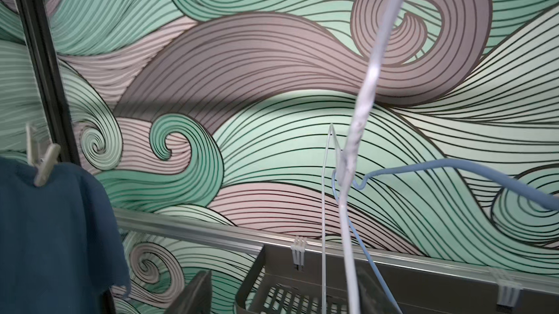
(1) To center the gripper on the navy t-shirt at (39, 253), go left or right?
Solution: Left
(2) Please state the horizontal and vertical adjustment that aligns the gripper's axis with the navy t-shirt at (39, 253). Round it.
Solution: 32cm left, then 16cm down
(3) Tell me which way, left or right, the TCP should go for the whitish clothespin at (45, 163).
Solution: Left
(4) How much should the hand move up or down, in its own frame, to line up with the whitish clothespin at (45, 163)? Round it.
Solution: 6cm down
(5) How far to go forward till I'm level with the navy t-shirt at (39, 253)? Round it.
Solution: 15cm
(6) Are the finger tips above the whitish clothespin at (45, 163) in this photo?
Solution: No
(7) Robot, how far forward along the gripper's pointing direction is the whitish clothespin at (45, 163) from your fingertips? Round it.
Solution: 21cm
